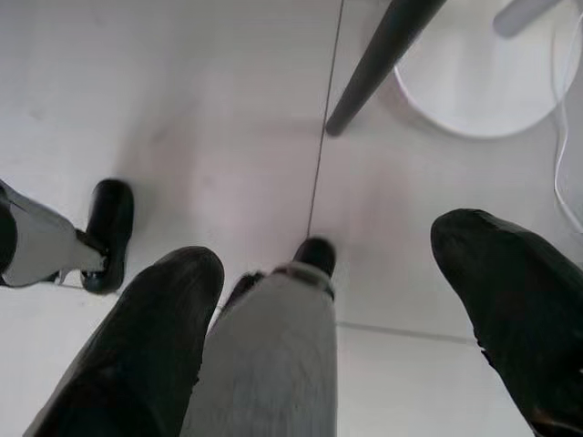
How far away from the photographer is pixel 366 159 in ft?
2.108

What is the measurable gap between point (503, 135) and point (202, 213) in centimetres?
51.9

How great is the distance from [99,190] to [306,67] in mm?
404

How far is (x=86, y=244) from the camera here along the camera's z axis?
507mm

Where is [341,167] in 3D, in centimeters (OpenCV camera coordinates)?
(8.3, -8.3, 64.1)

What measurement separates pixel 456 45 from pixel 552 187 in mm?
300

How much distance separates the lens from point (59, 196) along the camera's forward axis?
62.3 centimetres

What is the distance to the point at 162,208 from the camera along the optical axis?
63.3 cm

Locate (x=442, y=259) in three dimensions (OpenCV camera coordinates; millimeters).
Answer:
(40, 12, 98)

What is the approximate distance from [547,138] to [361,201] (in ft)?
1.142

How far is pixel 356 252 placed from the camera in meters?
0.643

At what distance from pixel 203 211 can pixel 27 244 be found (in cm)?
29.7

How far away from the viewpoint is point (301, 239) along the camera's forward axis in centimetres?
63.7

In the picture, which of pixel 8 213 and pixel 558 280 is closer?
pixel 558 280

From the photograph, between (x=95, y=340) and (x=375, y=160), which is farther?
(x=375, y=160)

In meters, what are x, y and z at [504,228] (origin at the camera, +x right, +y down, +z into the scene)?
(0.047, 0.003, 0.083)

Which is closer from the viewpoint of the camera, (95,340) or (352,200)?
(95,340)

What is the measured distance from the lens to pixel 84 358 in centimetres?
6.3

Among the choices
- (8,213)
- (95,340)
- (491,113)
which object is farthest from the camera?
(491,113)

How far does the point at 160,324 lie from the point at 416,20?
18.5 centimetres

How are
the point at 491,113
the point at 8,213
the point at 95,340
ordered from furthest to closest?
the point at 491,113 > the point at 8,213 > the point at 95,340

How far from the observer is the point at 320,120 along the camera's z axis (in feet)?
2.095

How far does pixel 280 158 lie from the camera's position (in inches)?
24.99
